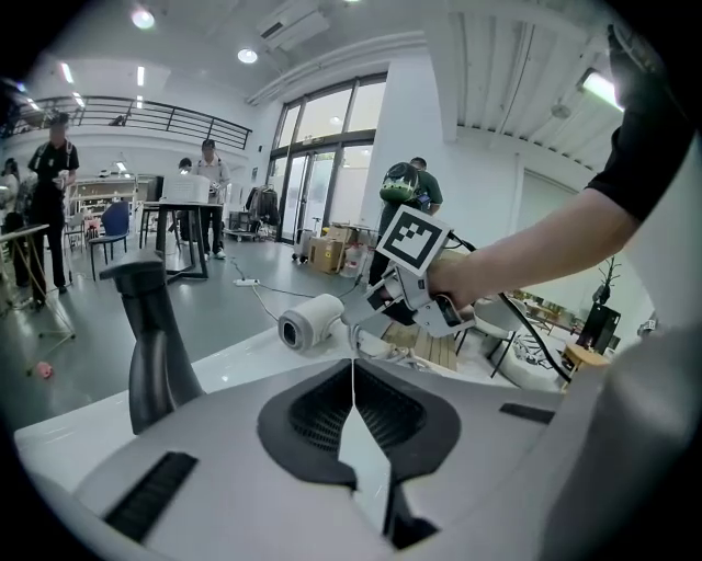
Please give distance of pixel [207, 355] from pixel [234, 232]. Measure in cm. Tell me briefly. Answer: Close to 391 cm.
Compared to pixel [207, 355], how much farther from the lens is pixel [247, 221]? Measure in cm. Tell me briefly. Answer: Pixel [247, 221] is 364 cm farther back.
Which of pixel [457, 351] and pixel [234, 232] is the camera farther from? Tell me briefly. Answer: Pixel [234, 232] is farther.
distance from camera to pixel [475, 155]? Measure in cm. Tell me briefly. Answer: Close to 169 cm.
So how far away from us is pixel [483, 165] in this picture? Measure in cm. Tell me briefly. Answer: That's 168 cm.
Looking at this photo, what's the depth of pixel [221, 189]? Measure in cm. Tell me briefly. Answer: That's 171 cm.
Next, the distance between pixel [221, 189] and pixel [483, 165]. Measure in cm. Tell me briefly. Answer: It comes to 362 cm.
